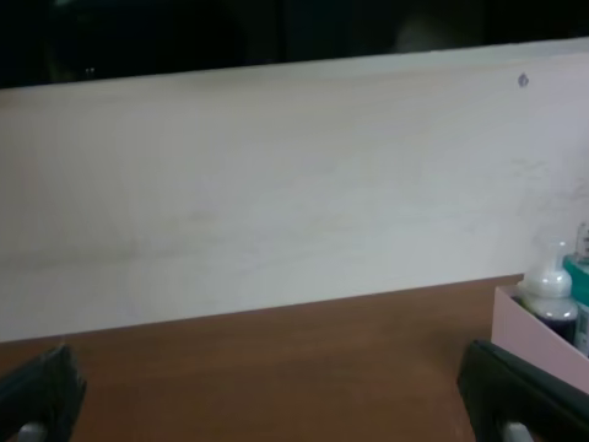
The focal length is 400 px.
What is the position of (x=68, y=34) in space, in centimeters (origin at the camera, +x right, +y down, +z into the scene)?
(-31.4, -25.8, 53.3)

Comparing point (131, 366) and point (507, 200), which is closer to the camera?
point (131, 366)

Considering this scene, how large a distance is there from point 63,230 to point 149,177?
15.9 cm

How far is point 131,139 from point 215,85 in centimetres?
14.8

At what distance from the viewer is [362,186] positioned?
0.65 meters

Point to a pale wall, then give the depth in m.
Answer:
(249, 209), 0.634 m

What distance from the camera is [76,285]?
0.62 metres

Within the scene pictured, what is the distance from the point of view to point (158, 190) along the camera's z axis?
606mm

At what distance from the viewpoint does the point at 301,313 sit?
2.149ft

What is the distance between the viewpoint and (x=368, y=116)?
623 millimetres

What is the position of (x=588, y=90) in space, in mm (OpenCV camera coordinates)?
(474, -211, 662)

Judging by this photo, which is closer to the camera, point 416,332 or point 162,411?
point 162,411

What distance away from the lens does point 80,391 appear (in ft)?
0.31

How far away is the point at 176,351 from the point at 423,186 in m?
0.47

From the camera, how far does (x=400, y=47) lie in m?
0.61

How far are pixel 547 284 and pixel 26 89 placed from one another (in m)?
0.70

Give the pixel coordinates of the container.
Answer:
(538, 334)

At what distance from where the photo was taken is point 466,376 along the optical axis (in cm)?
9.5

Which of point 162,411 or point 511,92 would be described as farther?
point 511,92
